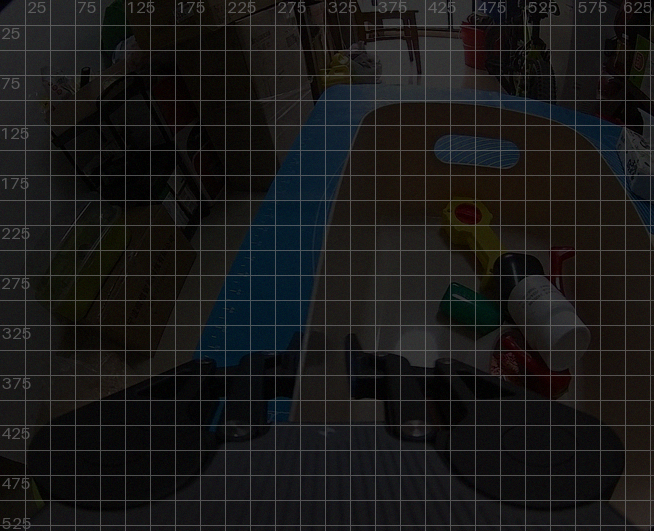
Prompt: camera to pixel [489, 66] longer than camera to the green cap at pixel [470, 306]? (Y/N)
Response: Y

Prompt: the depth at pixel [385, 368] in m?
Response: 0.090 m

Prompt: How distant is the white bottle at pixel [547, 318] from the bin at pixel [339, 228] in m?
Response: 0.132 m

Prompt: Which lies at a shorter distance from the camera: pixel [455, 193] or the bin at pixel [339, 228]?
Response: the bin at pixel [339, 228]

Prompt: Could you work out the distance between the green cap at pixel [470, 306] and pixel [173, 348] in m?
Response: 0.800 m

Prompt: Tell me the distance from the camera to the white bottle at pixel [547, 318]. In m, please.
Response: 0.142 m

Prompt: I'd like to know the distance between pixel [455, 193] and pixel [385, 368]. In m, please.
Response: 0.229 m

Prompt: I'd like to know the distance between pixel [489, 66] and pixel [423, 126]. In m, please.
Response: 0.920 m

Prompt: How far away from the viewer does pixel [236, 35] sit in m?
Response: 0.594 m

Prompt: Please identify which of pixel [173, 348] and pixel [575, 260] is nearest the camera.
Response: pixel [575, 260]

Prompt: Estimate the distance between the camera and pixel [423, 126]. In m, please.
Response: 0.229 m

